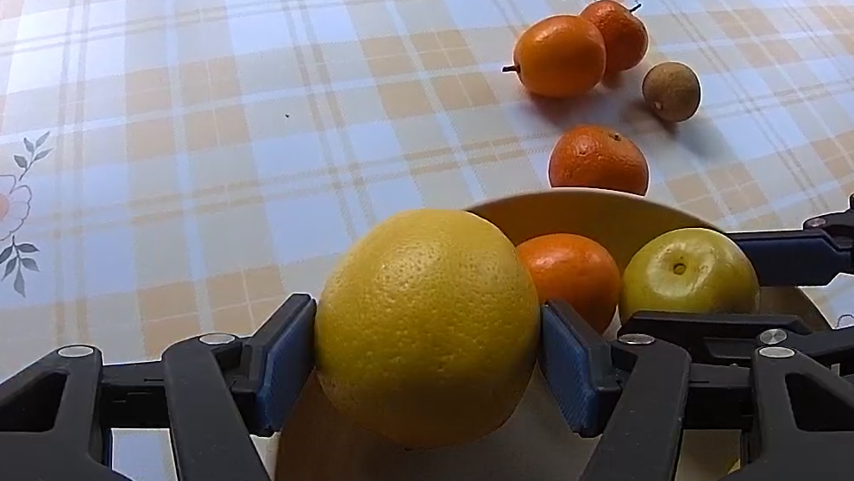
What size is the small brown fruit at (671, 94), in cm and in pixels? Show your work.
Actual size ≈ 2.7 cm
Edge pixels: (671, 62), (671, 122)
Size in pixels = 122 - 62 = 60 px
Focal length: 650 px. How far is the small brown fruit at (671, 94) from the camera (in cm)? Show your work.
Distance from the camera = focal length * actual size / size in pixels = 650 * 2.7 / 60 = 29.3 cm
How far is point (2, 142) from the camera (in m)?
0.222
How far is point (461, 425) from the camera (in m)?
0.131
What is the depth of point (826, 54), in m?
0.351
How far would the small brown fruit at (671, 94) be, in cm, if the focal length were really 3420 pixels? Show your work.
Distance from the camera = focal length * actual size / size in pixels = 3420 * 2.7 / 60 = 153.9 cm
